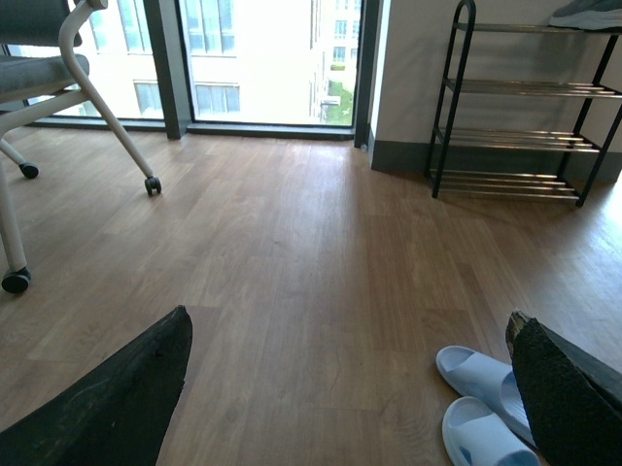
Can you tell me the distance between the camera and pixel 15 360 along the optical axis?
27.03 inches

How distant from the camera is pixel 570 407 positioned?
0.077 meters

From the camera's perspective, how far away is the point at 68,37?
2.928ft

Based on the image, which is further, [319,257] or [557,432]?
[319,257]

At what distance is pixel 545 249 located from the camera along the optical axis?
39.80 inches

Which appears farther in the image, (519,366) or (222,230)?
(222,230)

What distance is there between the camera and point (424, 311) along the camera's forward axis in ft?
2.641

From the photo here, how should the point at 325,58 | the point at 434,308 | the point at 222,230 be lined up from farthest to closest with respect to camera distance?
1. the point at 325,58
2. the point at 222,230
3. the point at 434,308

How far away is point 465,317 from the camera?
78.9cm

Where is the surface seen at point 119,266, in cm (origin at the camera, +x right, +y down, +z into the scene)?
(-45.9, 6.8, 92.6)

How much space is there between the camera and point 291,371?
0.675 m

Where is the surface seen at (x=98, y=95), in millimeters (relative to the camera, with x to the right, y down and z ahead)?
(-541, -365, 983)

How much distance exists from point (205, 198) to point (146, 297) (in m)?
0.489

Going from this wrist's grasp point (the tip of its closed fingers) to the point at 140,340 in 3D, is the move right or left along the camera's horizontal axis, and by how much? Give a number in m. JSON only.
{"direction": "left", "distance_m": 0.046}

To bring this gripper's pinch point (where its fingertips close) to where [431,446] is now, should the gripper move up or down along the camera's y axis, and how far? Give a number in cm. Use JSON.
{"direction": "down", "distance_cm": 29.0}

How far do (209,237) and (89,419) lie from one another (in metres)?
1.012

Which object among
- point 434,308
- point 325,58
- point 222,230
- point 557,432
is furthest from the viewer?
point 325,58

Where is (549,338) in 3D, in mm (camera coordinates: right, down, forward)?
(53, 22, 84)

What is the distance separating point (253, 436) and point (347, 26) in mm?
1603

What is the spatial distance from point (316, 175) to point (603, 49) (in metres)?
0.938

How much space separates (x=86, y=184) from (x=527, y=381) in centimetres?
149.4

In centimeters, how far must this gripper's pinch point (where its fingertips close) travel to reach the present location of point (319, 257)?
86.8

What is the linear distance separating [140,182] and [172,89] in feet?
1.730

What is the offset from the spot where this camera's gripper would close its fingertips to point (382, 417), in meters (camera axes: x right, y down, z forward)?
(0.105, 0.262, 0.505)

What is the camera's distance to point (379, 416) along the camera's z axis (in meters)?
0.608

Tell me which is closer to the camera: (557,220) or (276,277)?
(276,277)

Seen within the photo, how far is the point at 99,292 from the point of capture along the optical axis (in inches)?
33.15
